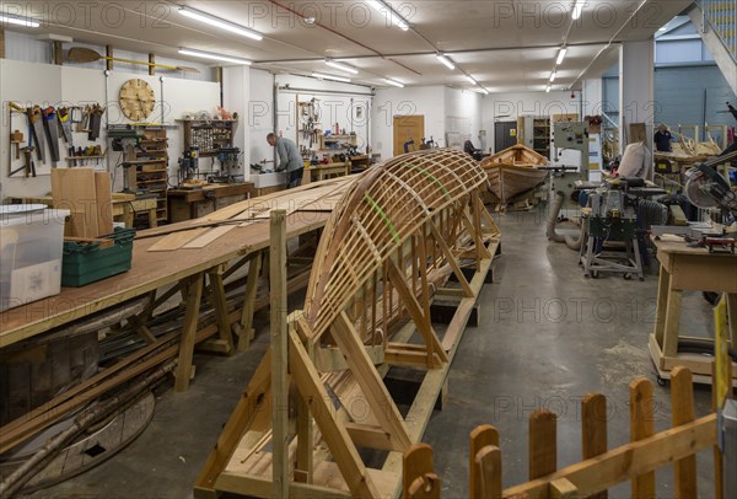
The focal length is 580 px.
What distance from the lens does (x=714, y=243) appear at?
11.5 ft

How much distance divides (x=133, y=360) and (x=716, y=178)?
12.6 ft

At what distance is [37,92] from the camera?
291 inches

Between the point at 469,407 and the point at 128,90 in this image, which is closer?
the point at 469,407

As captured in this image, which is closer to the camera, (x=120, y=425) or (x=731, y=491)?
(x=731, y=491)

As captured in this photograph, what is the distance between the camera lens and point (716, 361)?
1.64 m

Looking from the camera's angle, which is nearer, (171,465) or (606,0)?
(171,465)

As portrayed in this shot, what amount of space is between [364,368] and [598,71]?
1466 cm

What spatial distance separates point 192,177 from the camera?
10.1 metres

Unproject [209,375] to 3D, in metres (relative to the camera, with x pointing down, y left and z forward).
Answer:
(0.89, 1.12, 4.11)

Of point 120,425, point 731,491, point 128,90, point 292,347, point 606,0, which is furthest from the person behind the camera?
point 128,90

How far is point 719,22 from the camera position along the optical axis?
24.4ft

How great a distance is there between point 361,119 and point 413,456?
1628cm

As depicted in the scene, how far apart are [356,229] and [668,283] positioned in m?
2.31

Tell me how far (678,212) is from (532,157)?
5945 millimetres

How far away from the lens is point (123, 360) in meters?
3.60

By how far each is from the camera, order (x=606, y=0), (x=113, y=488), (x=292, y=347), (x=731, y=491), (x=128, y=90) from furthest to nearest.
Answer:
1. (x=128, y=90)
2. (x=606, y=0)
3. (x=113, y=488)
4. (x=292, y=347)
5. (x=731, y=491)

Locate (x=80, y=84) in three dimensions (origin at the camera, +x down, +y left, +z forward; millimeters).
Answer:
(-2296, 4003, 8109)

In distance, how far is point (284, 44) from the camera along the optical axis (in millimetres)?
9664

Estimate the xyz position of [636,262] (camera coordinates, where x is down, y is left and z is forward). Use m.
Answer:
(0.15, -3.05, 6.63)

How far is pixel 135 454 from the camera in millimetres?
3076

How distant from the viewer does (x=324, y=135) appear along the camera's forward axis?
572 inches

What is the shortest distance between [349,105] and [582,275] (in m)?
10.8
